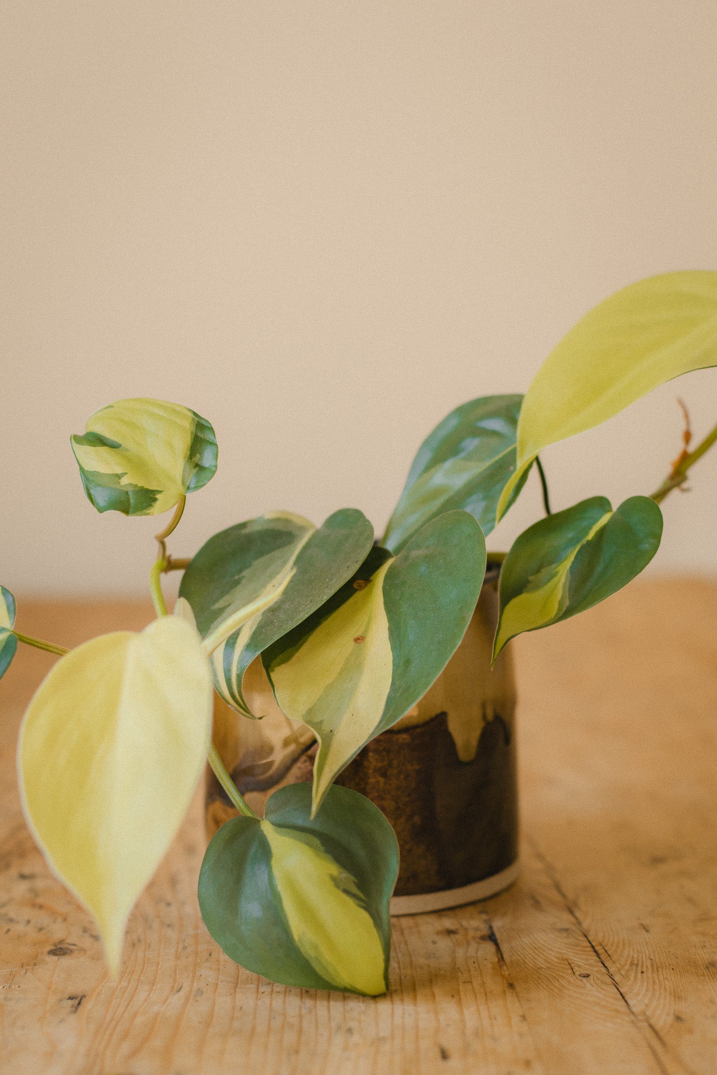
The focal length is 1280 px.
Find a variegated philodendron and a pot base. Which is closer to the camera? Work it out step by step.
Variegated philodendron: pixel (380, 641), depth ≈ 31.6 cm
Pot base: pixel (455, 893), depth ≈ 38.2 cm
Comparison: 31.6 < 38.2
Closer to the camera: variegated philodendron
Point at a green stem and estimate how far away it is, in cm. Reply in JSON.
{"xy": [229, 784], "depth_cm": 32.3}
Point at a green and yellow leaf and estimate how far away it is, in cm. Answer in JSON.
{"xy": [114, 761], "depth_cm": 26.9}
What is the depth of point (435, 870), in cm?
37.6
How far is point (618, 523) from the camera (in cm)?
34.4
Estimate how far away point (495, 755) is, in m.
0.385
